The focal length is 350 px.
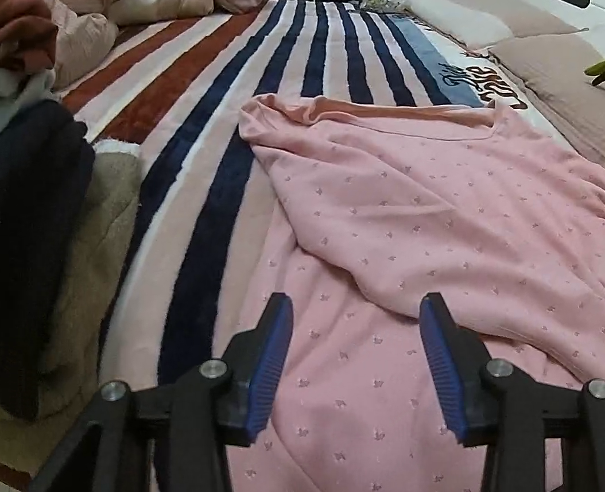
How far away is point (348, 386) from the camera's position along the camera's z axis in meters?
0.185

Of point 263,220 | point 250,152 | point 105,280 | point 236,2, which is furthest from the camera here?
point 236,2

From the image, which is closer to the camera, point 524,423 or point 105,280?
point 524,423

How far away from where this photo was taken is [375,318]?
215mm

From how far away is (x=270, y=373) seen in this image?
93 mm

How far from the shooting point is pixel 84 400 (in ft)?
0.521

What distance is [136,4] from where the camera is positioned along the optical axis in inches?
28.00

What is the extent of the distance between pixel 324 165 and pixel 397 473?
23.3 cm

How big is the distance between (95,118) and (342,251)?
39.6 centimetres

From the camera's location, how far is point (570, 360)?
0.186m

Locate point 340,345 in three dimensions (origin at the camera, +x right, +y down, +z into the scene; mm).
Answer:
(21, 60, 203)

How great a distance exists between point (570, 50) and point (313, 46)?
0.592m

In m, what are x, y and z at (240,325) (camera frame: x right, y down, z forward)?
(-0.038, 0.049, 0.211)

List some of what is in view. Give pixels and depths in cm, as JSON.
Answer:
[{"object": "pink dotted garment", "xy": [416, 225], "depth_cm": 25.5}, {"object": "striped blanket", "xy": [336, 53], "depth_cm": 63.4}, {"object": "bed", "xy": [220, 244], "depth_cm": 26.3}]

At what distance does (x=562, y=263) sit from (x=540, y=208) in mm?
81

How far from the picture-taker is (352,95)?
0.485 meters

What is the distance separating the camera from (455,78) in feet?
1.872

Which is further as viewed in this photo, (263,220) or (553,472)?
(263,220)
